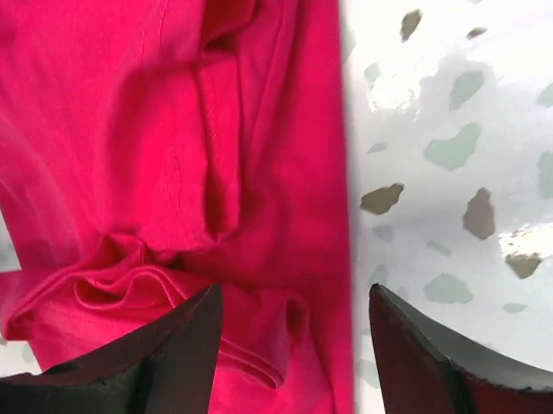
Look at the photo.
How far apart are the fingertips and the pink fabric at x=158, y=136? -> 9.3 centimeters
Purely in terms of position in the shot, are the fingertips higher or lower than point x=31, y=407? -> higher
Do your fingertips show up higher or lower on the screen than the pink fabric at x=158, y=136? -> lower
